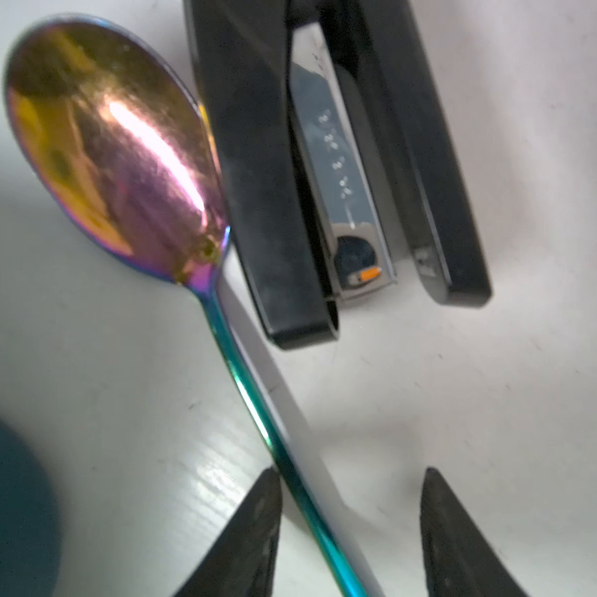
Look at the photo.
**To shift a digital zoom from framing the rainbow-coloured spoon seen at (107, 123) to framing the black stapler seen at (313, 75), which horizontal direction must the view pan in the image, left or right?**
right

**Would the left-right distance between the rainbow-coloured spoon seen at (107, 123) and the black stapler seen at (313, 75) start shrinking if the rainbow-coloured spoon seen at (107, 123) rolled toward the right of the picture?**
yes

